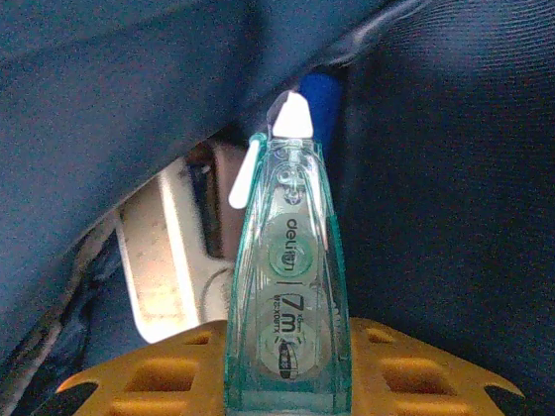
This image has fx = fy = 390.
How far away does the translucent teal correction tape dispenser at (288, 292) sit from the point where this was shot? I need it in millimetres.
The translucent teal correction tape dispenser at (288, 292) has a depth from the camera of 80 millimetres.
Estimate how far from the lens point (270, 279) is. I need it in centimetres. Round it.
From the lens, point (270, 279) is about 8 centimetres away.
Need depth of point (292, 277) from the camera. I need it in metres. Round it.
The camera sees point (292, 277) at a depth of 0.08 metres.
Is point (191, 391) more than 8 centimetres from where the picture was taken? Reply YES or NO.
NO
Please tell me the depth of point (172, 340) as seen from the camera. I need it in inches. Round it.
From the viewpoint of this photo, point (172, 340) is 3 inches away.
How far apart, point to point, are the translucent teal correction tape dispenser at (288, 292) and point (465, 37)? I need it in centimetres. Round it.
A straight line from the translucent teal correction tape dispenser at (288, 292) to point (465, 37) would be 8 centimetres long.
